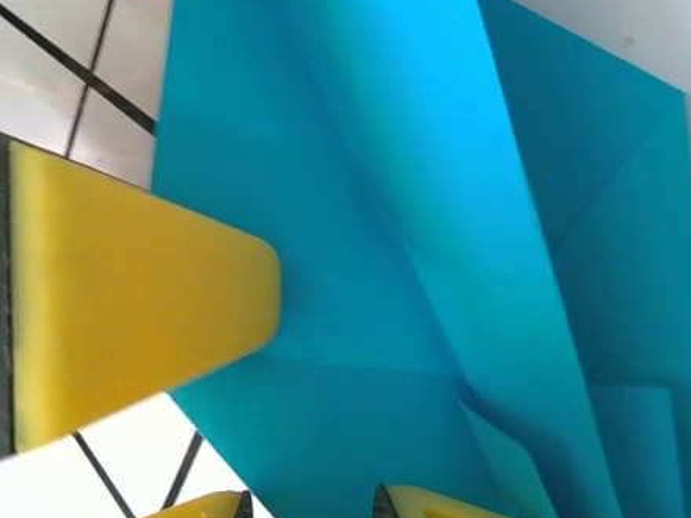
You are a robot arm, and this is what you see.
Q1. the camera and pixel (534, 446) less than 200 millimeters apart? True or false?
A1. True.

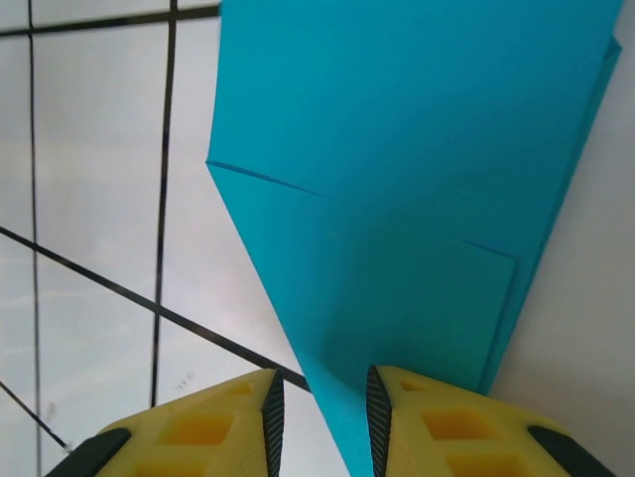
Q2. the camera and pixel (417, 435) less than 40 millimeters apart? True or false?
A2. False.

